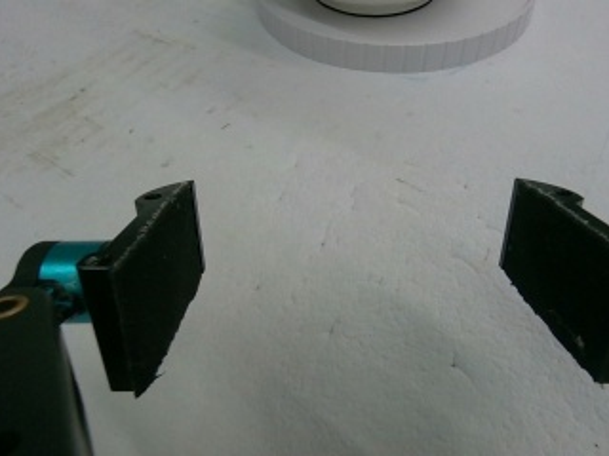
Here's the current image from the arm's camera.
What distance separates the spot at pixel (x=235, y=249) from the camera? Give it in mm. 150
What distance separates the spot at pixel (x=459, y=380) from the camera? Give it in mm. 116
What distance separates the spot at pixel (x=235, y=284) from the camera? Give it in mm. 141
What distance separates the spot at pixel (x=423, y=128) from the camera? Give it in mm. 183
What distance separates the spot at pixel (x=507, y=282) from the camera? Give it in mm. 135
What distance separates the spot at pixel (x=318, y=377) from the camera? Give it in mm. 120
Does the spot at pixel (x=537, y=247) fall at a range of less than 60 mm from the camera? No.
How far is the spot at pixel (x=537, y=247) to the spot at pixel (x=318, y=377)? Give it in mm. 69
